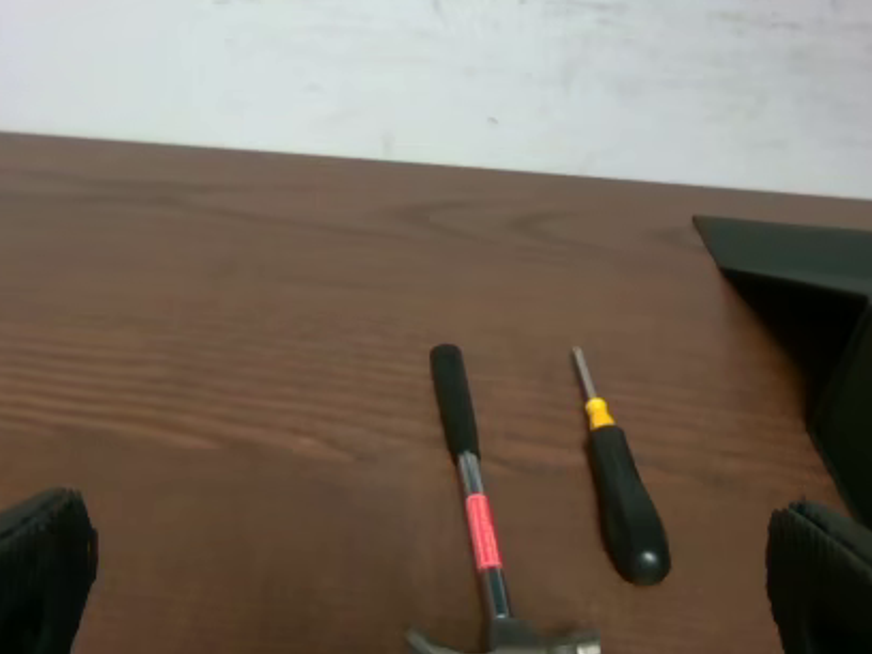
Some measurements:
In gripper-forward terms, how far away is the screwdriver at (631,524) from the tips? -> Around 5 in.
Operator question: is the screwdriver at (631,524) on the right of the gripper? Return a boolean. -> True
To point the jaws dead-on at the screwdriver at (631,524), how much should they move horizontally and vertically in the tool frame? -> Right: 3 in, then down: 5 in.
